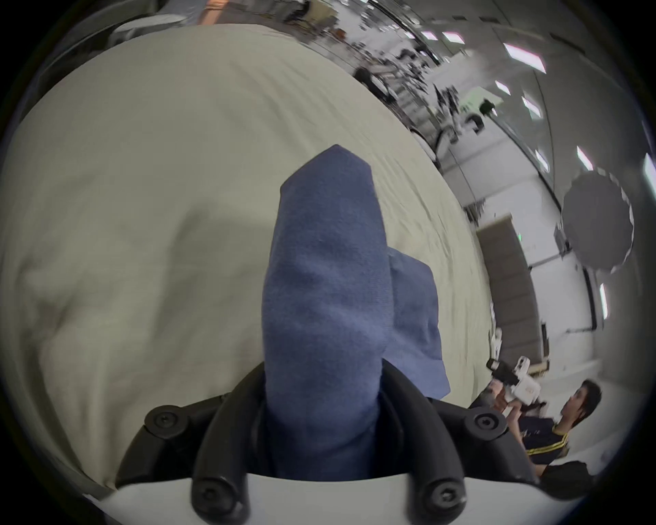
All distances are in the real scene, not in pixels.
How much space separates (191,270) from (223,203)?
54mm

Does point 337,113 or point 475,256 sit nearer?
point 337,113

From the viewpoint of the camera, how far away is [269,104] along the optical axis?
19.0 cm

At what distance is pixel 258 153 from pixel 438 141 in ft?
9.933

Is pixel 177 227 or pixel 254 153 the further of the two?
pixel 254 153

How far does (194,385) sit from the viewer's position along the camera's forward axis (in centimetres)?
8.1

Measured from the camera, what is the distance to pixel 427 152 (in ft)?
7.008

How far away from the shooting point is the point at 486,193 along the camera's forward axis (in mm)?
2244

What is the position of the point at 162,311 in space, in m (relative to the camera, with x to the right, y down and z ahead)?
(-0.096, 0.028, 0.084)

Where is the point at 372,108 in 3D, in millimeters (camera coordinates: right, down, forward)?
(146, -515, 502)

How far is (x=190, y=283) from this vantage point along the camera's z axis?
0.099m

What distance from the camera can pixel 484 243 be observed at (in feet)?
4.109

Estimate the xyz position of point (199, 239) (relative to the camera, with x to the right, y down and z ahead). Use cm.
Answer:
(-8.4, -1.6, 10.8)

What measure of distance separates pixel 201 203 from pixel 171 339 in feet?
0.303

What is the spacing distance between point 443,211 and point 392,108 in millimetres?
4801

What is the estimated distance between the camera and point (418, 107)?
106.57 inches

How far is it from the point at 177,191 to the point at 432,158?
2.947m

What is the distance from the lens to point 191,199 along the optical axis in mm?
110

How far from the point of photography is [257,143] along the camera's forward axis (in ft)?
0.523

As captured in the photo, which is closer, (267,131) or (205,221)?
(205,221)

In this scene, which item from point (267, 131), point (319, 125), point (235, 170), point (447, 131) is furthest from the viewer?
point (447, 131)

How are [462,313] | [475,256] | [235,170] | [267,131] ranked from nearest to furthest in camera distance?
[235,170]
[267,131]
[462,313]
[475,256]

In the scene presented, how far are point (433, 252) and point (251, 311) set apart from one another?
0.350 metres
